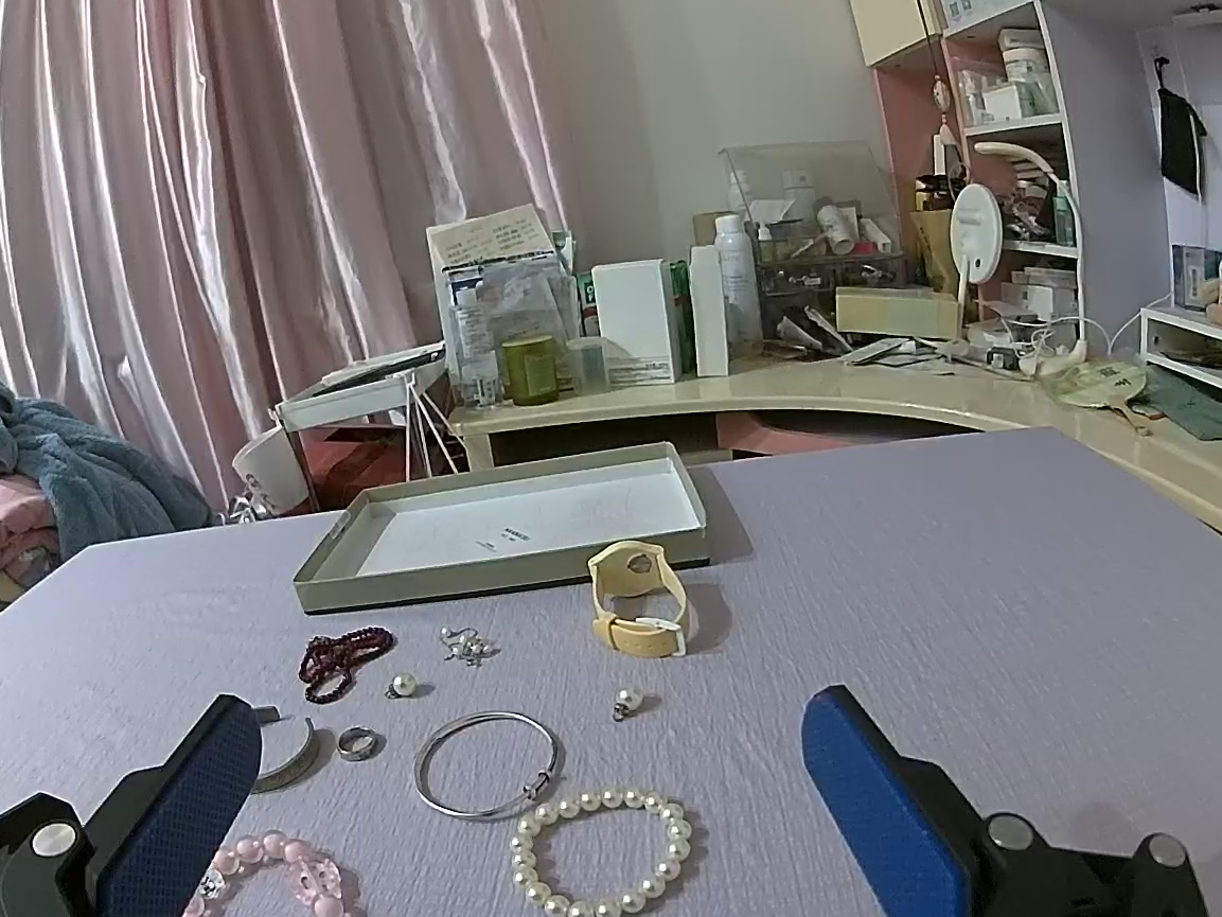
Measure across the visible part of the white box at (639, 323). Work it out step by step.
Real size ≈ 11.5 cm
Edge pixels: (600, 327), (676, 320)
Apparent size = √((676 − 600)² + (327 − 320)²) = 76 px
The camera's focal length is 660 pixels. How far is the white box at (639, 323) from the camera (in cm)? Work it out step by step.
Depth = focal length × real size ÷ apparent size = 660 × 11.5 ÷ 76 = 99.9 cm
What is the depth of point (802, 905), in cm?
18.6
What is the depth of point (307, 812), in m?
0.274
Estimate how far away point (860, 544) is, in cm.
40.7
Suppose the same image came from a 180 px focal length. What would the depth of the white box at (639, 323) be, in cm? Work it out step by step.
Depth = focal length × real size ÷ apparent size = 180 × 11.5 ÷ 76 = 27.2 cm
